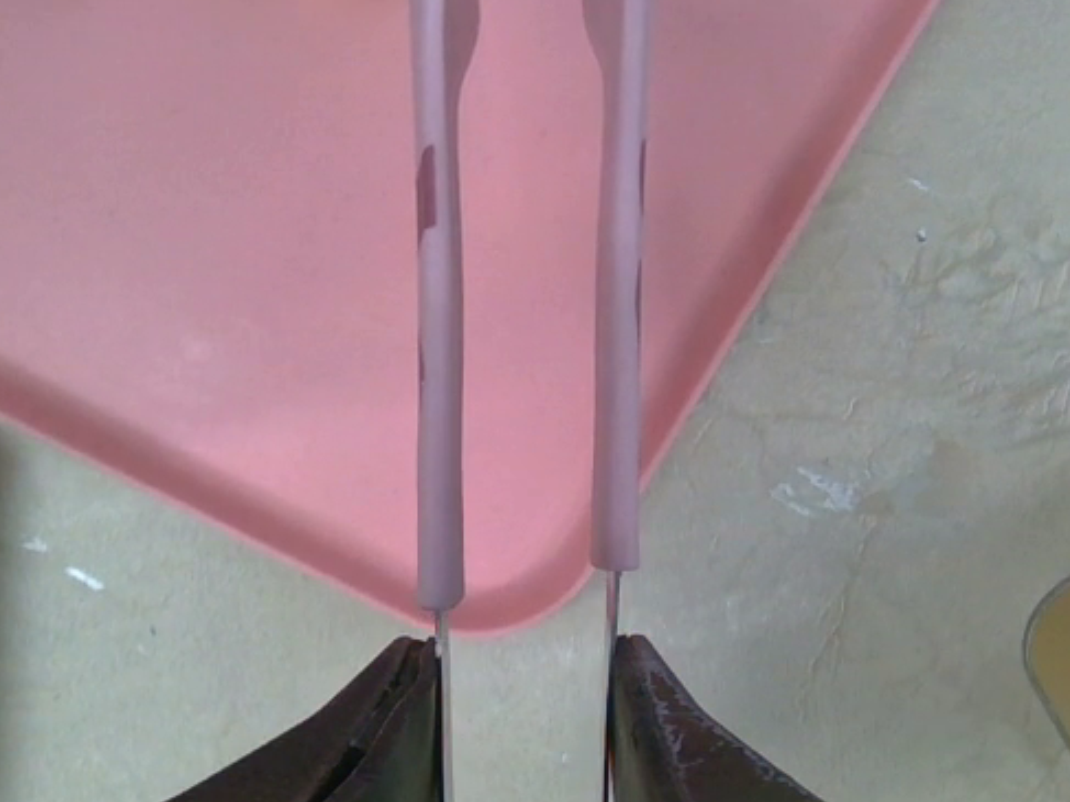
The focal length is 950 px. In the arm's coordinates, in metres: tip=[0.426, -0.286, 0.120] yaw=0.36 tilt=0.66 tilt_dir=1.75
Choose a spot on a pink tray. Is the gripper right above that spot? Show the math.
Pink tray: at (47, 170)
Where the gripper would land: (490, 524)
Gap right in the image ≈ -0.099 m
Gap up in the image ≈ 0.084 m
Image right, in the arm's axes = (cos(yaw), sin(yaw)) = (cos(0.36), sin(0.36)) = (0.936, 0.352)
Image up, in the arm's axes = (-sin(yaw), cos(yaw)) = (-0.352, 0.936)
Move = gap right × image right + gap up × image up = -0.099 × (0.936, 0.352) + 0.084 × (-0.352, 0.936) = (-0.122, 0.044) m
New position = tip + move = (0.426, -0.286) + (-0.122, 0.044) = (0.304, -0.242) m
Distance to move = √((-0.122)² + 0.044²) = 0.130 m
Lined up (within 0.02 m)? 0.130 ≥ 0.02, so no
